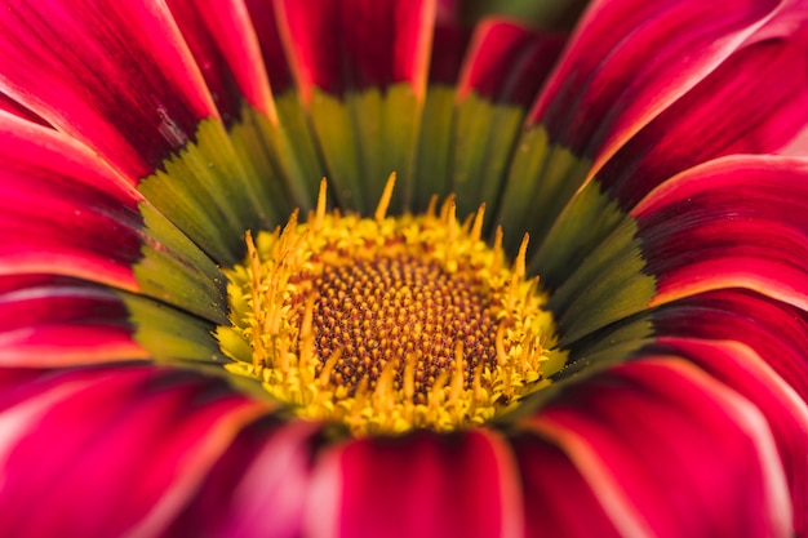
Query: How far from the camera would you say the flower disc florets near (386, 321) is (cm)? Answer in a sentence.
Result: Along the camera's viewing axis, the flower disc florets near (386, 321) is 9.4 centimeters out.
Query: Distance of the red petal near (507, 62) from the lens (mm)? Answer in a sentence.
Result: The camera sees the red petal near (507, 62) at a depth of 106 millimeters.
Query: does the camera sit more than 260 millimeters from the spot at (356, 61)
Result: No.
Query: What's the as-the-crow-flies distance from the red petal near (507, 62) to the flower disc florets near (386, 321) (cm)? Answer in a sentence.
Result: The 3D distance between the red petal near (507, 62) and the flower disc florets near (386, 321) comes to 2.3 centimeters.
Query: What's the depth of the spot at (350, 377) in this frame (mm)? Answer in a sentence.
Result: From the lens, the spot at (350, 377) is about 90 millimeters away.
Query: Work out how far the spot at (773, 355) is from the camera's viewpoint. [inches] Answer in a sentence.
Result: The estimated depth of the spot at (773, 355) from the camera is 3.4 inches.
